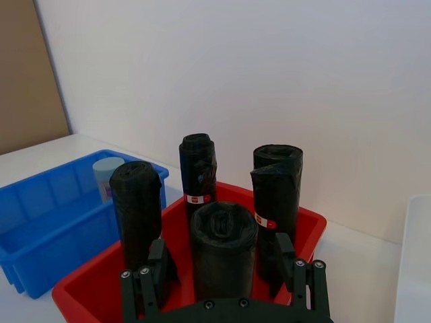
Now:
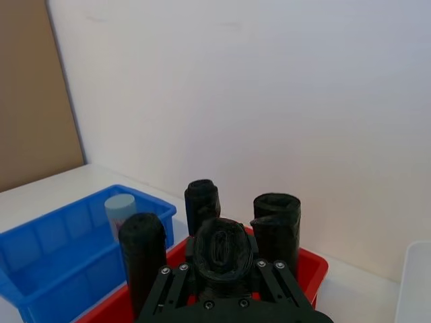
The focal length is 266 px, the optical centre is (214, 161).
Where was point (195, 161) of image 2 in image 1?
[187, 126]
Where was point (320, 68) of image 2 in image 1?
[323, 17]
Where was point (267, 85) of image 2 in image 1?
[266, 39]
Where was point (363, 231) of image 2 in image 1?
[359, 192]
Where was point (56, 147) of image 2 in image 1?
[38, 115]
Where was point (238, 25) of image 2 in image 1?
out of view
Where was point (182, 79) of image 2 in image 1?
[173, 35]
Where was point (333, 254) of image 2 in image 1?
[327, 217]
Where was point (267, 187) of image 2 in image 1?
hidden
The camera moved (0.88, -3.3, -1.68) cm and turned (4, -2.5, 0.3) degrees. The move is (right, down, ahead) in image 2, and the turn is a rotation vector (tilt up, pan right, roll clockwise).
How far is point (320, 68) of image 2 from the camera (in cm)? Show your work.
Same point in image 1: (323, 17)
Lens distortion: small
Without the rotation = (323, 17) rotated by (-4, 2.5, -0.3) degrees = (332, 37)
Disparity in y = 37 - 68 = -31 px
Pixels from centre = 37 - 161 = -124 px
Depth = (focal length × move down - pixels from centre × move ahead) / disparity = (266 × (-3.3) - (-124) × (-1.68)) / (-31) = (-877.8 - 208.32) / (-31) = -1086.12 / (-31) = 35.0 cm
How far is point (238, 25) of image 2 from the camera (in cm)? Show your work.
Same point in image 1: out of view, so can't triangulate
Estimated depth ≈ 39.6 cm
